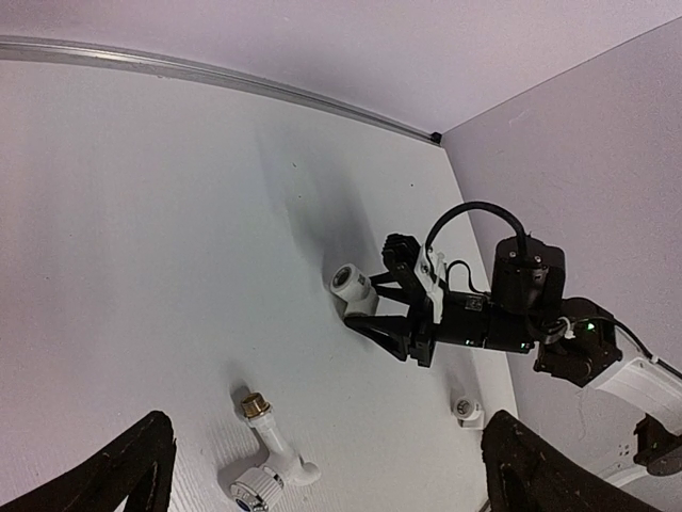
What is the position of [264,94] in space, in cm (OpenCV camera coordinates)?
(-8.7, -20.2, 43.8)

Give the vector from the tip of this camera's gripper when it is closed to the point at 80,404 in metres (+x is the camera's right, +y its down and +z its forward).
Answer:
(-0.183, 0.061, 0.110)

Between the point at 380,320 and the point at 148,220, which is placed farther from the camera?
the point at 380,320

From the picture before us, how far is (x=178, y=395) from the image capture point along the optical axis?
259 millimetres

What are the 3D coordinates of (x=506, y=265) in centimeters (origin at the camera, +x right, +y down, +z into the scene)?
(16.0, 1.4, 30.7)

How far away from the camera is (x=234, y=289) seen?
32.8 centimetres

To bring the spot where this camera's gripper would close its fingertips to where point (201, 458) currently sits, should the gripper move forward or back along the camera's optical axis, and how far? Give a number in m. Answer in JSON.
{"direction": "forward", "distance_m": 0.159}

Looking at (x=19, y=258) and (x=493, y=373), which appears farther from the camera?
(x=493, y=373)

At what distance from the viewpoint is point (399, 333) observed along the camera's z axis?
352 mm

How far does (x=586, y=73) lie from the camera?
0.556 m

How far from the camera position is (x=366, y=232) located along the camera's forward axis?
1.598ft

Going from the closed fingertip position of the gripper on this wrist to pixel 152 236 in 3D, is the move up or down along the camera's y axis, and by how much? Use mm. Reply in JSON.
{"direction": "up", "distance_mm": 63}

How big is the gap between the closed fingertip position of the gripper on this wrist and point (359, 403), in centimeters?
32.0

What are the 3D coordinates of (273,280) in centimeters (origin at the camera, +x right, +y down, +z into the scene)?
(-5.9, 3.1, 36.1)

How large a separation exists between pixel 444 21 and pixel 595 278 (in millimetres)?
552

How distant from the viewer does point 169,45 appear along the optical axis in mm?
343

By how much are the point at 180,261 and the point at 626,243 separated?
0.743 metres

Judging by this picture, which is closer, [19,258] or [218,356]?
[19,258]

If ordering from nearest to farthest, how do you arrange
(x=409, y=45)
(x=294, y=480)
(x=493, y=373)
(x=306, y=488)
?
(x=294, y=480) < (x=306, y=488) < (x=409, y=45) < (x=493, y=373)

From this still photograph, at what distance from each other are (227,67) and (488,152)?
22.69 inches

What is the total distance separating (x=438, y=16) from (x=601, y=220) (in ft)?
1.619

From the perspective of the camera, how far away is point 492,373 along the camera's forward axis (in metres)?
0.635

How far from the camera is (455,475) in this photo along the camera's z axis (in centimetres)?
46.7

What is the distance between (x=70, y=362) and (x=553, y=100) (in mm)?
862

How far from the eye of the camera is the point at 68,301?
22.2 centimetres

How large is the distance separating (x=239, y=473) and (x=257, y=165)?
313 mm

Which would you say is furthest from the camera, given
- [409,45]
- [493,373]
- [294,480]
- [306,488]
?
[493,373]
